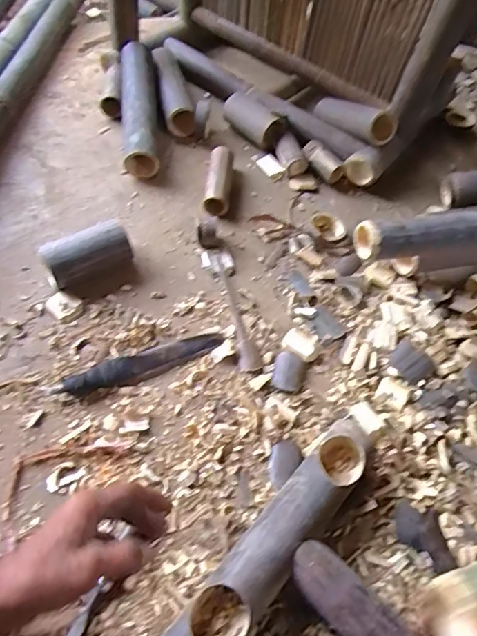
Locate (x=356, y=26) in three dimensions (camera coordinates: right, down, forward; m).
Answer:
(0.240, -0.592, 0.908)

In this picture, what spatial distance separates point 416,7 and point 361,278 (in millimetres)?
512

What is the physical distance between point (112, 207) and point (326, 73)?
1.872ft

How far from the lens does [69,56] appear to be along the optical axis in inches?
43.81

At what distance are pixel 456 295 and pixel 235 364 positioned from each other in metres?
0.427

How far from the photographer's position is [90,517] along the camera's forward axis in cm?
40.4

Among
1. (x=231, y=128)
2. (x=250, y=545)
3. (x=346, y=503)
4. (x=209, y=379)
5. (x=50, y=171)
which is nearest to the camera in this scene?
(x=250, y=545)

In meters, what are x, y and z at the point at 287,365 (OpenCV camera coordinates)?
(0.080, 0.075, 0.765)

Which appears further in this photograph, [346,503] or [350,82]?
[350,82]

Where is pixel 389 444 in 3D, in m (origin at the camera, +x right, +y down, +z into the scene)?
(0.222, 0.184, 0.700)

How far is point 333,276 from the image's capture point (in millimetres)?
866

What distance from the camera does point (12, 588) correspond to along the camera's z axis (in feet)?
1.151

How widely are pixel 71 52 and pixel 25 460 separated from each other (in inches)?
39.34

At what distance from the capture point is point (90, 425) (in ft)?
2.246

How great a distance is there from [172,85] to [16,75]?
0.343 m

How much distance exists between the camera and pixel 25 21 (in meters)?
1.068

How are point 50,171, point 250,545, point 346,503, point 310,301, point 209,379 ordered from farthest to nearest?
point 50,171
point 310,301
point 209,379
point 346,503
point 250,545

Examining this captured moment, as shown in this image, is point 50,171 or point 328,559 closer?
point 328,559

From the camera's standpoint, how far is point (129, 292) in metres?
0.803

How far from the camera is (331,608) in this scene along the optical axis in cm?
56.3

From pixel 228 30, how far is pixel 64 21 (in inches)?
17.24

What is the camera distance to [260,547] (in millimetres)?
572

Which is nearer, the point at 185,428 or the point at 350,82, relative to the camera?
the point at 185,428
